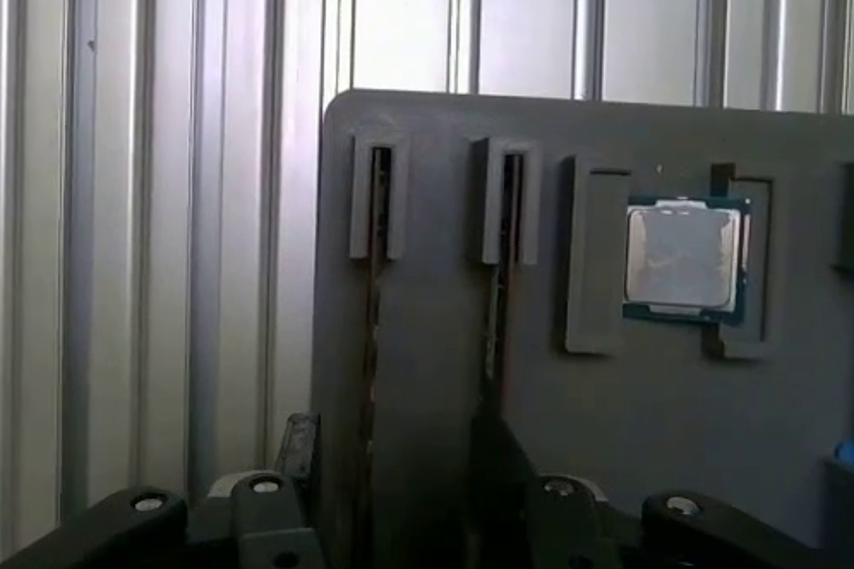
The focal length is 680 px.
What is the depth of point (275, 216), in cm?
21.0
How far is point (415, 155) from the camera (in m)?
0.203
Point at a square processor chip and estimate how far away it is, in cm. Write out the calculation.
Position in the image: (685, 240)
Edges: (685, 322), (688, 198)
Size in pixels = sqrt((688 - 685)^2 + (322 - 198)^2) = 124 px
True size ≈ 3.7 cm
Depth = focal length * true size / size in pixels = 680 * 3.7 / 124 = 20.3 cm
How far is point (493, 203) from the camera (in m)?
0.187
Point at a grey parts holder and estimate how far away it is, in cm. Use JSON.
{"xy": [498, 211], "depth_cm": 18.8}
